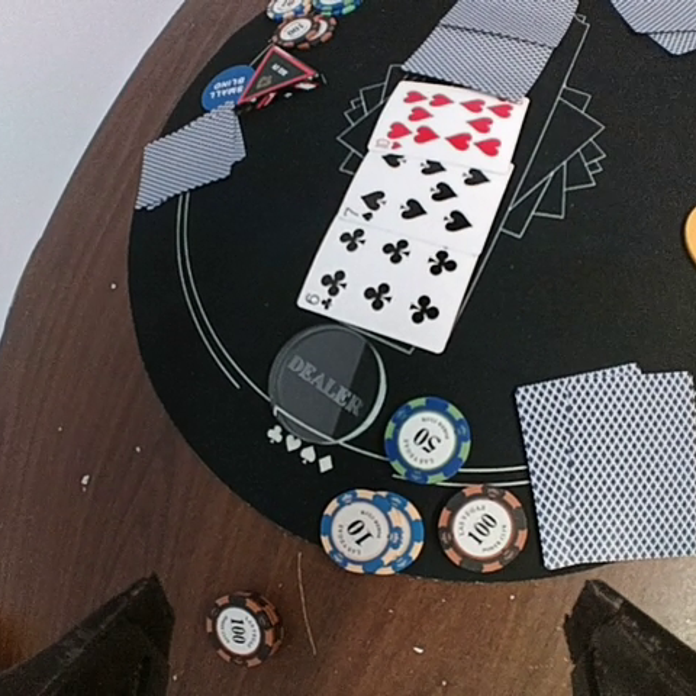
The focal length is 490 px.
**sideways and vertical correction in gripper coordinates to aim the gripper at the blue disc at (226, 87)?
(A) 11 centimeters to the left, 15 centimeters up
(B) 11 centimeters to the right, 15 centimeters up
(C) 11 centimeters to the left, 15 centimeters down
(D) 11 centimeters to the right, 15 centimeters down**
(A)

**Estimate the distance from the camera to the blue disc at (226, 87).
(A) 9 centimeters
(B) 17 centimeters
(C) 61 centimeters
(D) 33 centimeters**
(D)

